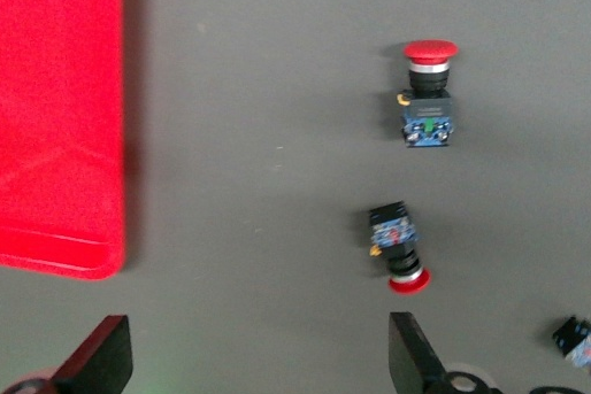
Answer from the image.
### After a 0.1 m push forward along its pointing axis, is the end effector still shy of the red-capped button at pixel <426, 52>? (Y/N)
Y

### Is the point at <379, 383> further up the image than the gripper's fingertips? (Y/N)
N.

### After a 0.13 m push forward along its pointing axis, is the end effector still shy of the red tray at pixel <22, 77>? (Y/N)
Y

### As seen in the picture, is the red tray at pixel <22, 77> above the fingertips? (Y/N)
Y.

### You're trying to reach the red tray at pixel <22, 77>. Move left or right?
That's left.

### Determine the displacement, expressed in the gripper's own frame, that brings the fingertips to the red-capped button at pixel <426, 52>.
Measured from the fingertips in the end effector's frame, the red-capped button at pixel <426, 52> lies 10.7 cm right, 13.6 cm up and 16.6 cm forward.

